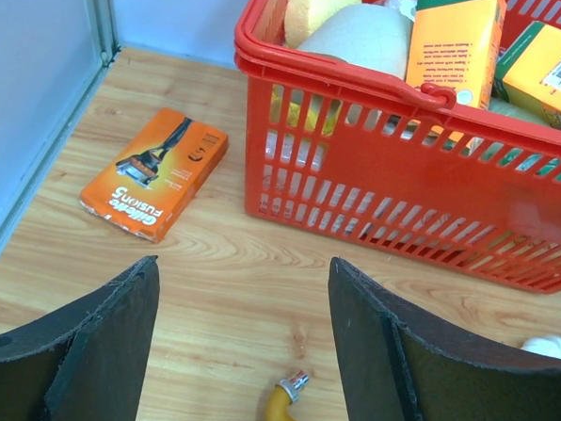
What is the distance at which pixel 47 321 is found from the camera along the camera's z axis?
8.3 cm

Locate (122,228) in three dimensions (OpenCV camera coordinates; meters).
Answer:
(-0.169, 0.019, 0.423)

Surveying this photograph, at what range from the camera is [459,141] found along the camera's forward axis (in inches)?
12.91

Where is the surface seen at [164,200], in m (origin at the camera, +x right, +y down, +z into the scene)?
(-0.132, -0.012, 0.452)

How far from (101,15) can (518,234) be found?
0.63 meters

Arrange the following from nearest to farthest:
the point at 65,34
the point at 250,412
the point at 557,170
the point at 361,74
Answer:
the point at 361,74
the point at 557,170
the point at 250,412
the point at 65,34

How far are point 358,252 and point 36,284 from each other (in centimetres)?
35.4

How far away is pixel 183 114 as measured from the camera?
53.7 cm

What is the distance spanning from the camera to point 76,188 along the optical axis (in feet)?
1.52

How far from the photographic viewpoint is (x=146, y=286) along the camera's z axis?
123mm

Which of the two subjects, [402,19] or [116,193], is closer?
[402,19]

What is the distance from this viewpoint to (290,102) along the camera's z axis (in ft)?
1.05

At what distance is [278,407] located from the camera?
35.2 centimetres

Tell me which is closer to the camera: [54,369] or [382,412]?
[54,369]

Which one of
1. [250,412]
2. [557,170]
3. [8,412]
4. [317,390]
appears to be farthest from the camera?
[317,390]

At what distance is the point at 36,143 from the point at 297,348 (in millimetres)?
414

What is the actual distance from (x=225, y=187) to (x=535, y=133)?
32.6 centimetres

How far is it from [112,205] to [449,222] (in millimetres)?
352

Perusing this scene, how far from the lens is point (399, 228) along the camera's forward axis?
1.447 feet

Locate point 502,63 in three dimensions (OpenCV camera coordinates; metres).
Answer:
(0.228, -0.152, 0.441)

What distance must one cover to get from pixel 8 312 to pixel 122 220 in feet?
0.46

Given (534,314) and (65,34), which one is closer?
(534,314)

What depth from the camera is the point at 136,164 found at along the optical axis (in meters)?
0.48
